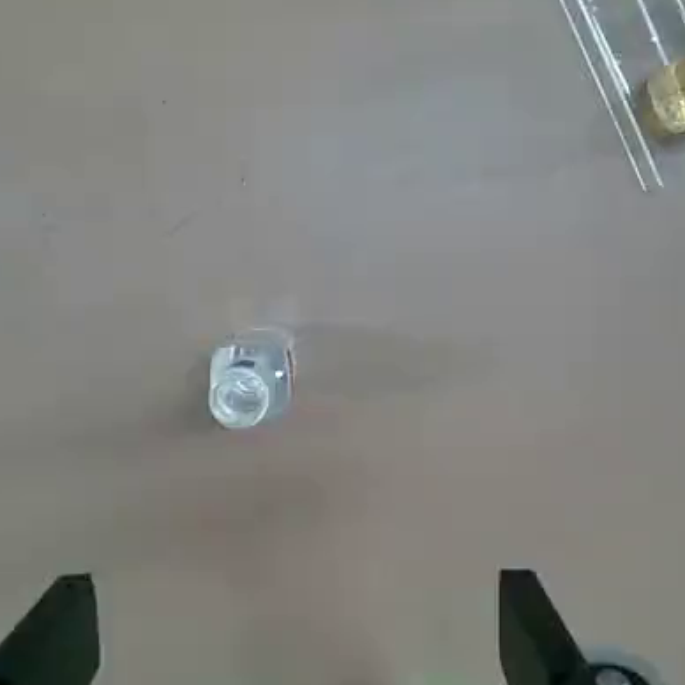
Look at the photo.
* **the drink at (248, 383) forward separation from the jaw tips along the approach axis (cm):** 34.2
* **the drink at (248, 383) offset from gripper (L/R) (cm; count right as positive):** -6.0
